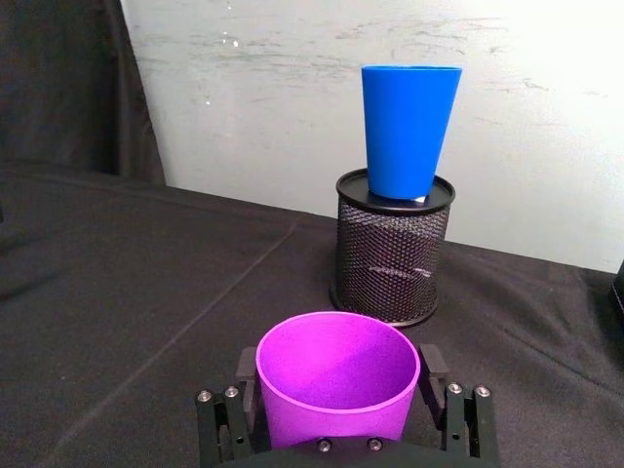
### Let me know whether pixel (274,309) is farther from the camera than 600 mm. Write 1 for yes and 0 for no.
0

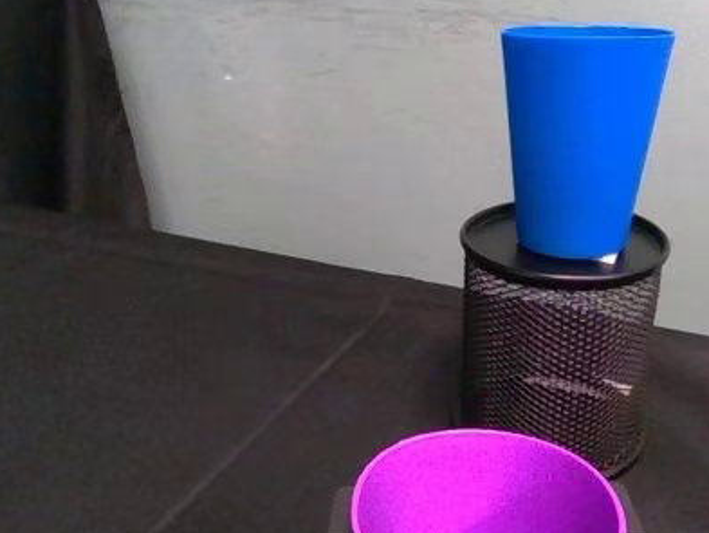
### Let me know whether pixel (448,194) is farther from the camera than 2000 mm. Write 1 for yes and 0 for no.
0

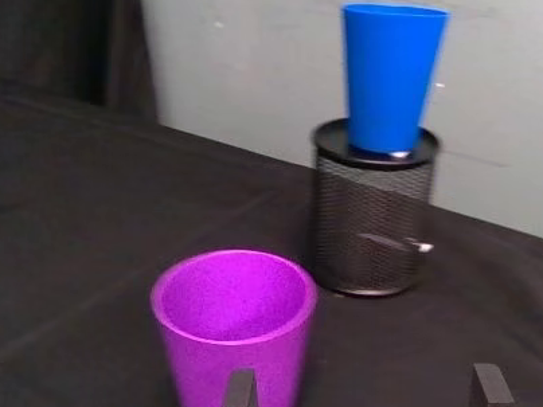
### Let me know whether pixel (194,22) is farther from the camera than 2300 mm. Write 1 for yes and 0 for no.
0

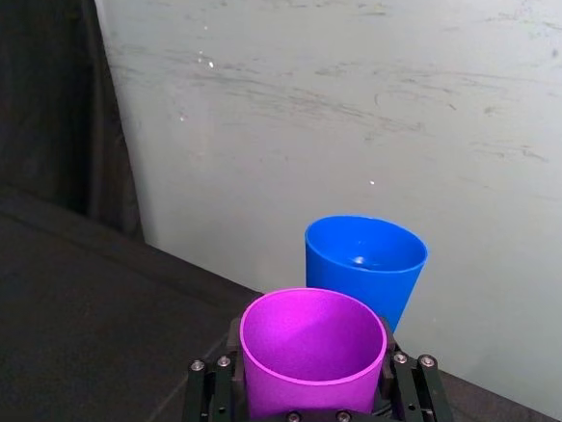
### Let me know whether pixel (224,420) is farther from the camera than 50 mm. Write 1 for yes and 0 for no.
1

